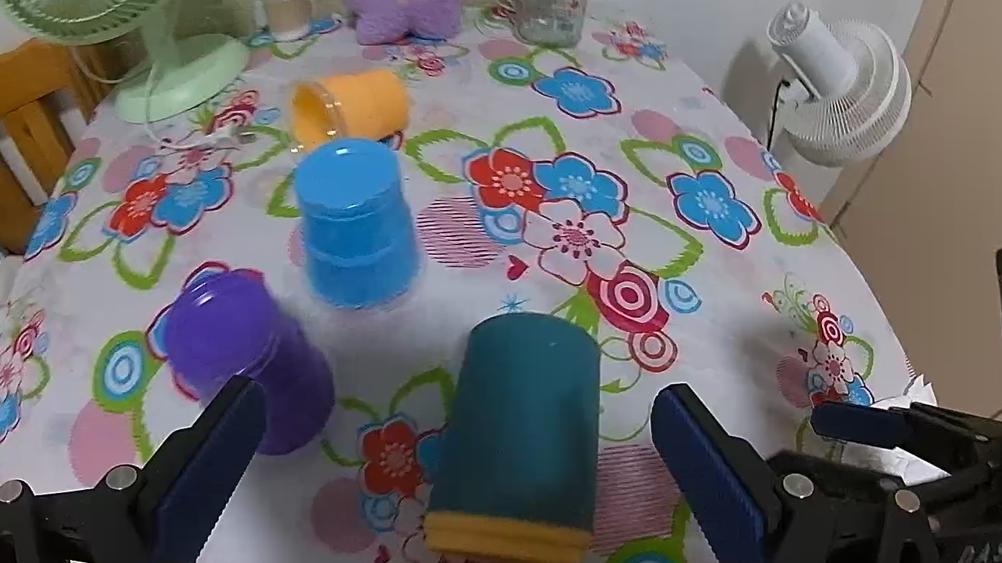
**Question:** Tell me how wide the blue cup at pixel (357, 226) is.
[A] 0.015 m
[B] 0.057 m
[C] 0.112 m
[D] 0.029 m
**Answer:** B

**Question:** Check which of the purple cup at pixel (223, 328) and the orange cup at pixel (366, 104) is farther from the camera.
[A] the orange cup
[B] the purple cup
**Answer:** A

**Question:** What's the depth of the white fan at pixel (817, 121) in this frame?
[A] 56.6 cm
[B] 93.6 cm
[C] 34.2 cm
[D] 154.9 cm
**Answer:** A

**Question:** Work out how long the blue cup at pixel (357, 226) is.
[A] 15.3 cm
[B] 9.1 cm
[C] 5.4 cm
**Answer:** B

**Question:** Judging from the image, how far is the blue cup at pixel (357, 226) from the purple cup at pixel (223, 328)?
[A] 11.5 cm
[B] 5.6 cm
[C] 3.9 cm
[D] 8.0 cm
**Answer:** D

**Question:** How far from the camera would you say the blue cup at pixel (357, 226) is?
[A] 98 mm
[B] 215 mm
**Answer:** B

